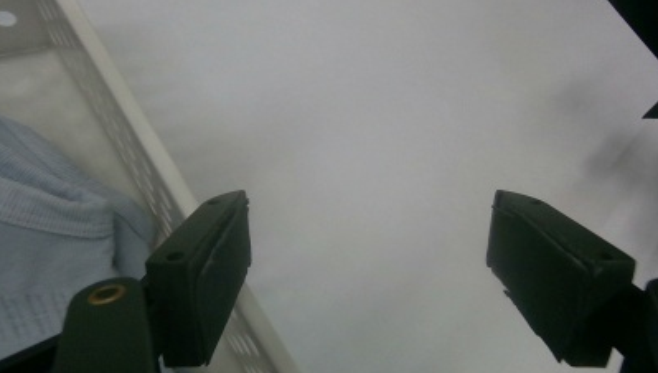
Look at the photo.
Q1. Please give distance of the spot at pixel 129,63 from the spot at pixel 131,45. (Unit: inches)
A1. The distance is about 0.5 in.

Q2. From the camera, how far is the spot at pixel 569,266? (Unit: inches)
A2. The camera is 2.7 in from the spot at pixel 569,266.

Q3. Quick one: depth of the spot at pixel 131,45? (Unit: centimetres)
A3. Somewhere near 22.3 cm.

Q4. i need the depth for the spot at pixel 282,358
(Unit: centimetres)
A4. It's roughly 11.1 cm from the lens.

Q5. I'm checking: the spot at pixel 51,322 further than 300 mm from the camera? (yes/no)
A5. no

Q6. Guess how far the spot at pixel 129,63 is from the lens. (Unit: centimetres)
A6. Depth: 21.8 cm.

